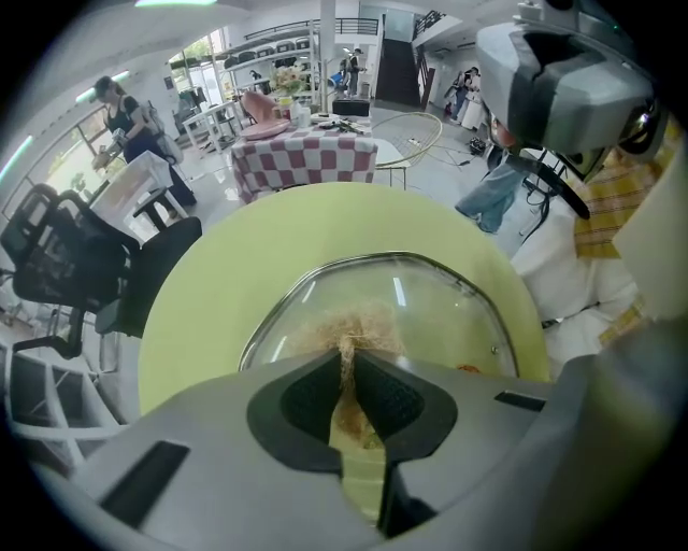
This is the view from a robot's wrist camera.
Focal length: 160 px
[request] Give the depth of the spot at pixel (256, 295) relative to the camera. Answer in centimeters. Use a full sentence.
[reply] The spot at pixel (256, 295) sits 16.6 cm from the camera.
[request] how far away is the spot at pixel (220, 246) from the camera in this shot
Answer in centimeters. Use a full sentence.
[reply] The spot at pixel (220, 246) lies at roughly 19.6 cm from the camera.
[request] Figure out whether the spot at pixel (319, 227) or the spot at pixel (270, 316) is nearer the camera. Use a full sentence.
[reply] Comparing the spot at pixel (270, 316) and the spot at pixel (319, 227), the smaller distance from the camera belongs to the spot at pixel (270, 316).
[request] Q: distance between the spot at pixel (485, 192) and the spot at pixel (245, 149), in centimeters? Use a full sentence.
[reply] The direct distance between the spot at pixel (485, 192) and the spot at pixel (245, 149) works out to 181.4 cm.
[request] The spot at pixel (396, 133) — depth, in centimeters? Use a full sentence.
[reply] Measured from the camera, the spot at pixel (396, 133) is 251.8 cm away.
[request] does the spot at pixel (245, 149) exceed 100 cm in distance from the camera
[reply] no
